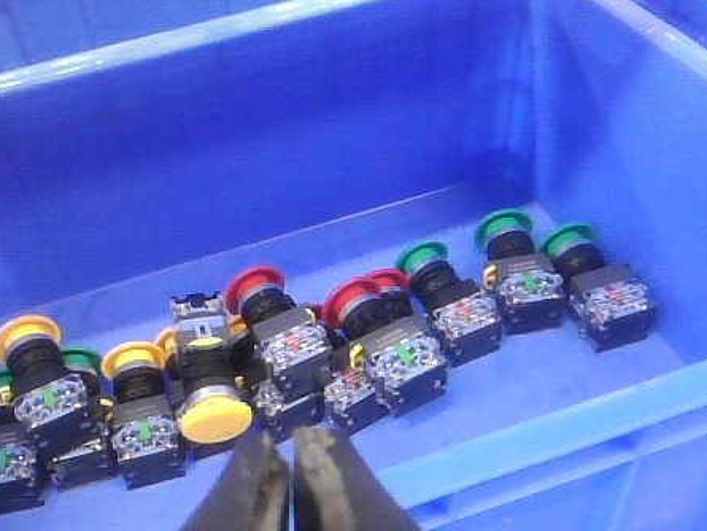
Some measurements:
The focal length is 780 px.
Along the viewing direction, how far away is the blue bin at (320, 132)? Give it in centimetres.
50.8 cm
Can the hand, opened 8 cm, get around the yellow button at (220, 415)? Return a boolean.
true
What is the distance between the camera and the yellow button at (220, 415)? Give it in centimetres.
39.8 cm
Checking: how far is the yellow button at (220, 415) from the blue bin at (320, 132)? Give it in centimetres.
20.9 cm
